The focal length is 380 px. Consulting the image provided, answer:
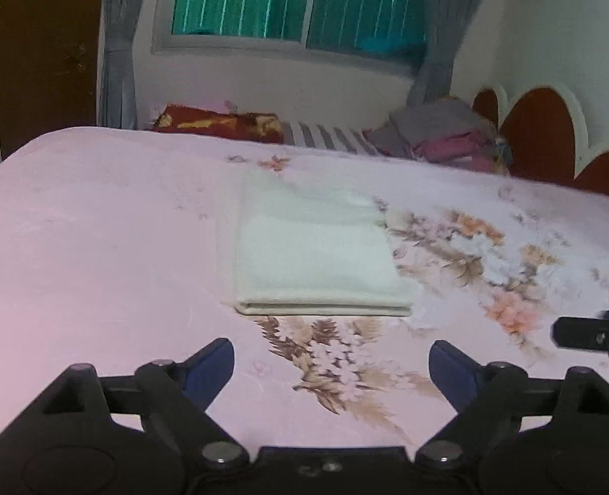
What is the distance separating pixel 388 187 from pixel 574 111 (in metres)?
1.26

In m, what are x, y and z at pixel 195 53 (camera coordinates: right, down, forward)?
(-0.623, -1.076, 1.817)

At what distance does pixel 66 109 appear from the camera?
179.5 cm

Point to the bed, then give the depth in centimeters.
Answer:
(91, 242), 40.1 centimeters

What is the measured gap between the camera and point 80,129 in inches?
28.55

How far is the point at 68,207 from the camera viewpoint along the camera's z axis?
0.45m

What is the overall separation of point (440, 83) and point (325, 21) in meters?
0.78

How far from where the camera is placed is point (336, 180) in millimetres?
665

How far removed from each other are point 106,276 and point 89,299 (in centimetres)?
3.8

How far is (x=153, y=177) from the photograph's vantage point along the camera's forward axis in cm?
56.6

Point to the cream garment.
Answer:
(315,247)

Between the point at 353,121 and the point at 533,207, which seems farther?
the point at 353,121

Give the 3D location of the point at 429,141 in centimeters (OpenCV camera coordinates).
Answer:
(57.8, -50.1, 162.3)

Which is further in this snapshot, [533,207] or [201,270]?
[533,207]

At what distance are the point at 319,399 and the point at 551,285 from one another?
1.361 ft

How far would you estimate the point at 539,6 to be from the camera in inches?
56.73

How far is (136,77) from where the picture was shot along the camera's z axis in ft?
5.97

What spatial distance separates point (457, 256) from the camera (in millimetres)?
501

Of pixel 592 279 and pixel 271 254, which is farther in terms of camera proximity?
pixel 592 279
